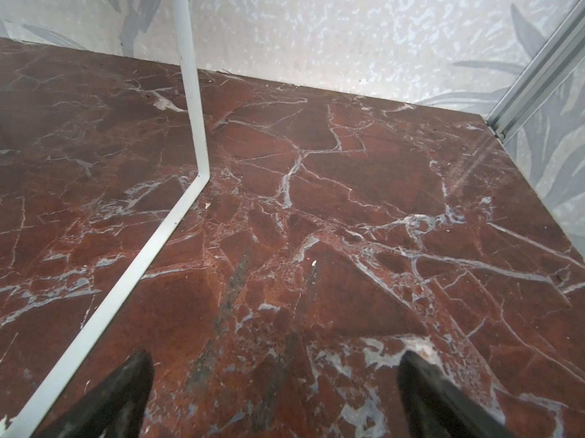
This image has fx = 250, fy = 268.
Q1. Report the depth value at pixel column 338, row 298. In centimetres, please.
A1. 18.2 centimetres.

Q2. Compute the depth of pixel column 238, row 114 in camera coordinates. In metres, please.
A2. 0.300 metres.

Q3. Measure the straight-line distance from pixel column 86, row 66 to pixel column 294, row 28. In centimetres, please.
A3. 29.3 centimetres.

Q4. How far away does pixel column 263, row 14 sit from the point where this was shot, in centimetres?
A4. 34.5 centimetres.

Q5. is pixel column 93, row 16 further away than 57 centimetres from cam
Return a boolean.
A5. False

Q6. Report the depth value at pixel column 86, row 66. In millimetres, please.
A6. 314 millimetres.

